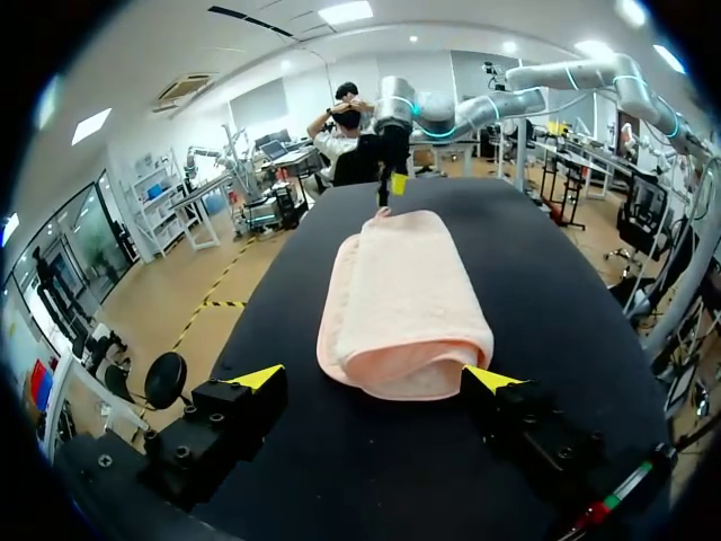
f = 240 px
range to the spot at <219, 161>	1927 millimetres
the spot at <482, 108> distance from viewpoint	471 millimetres
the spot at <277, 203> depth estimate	2293 millimetres
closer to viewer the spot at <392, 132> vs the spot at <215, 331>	The spot at <392, 132>
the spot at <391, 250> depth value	401 millimetres
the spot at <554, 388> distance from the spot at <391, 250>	326 millimetres
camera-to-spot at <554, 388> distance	199 millimetres
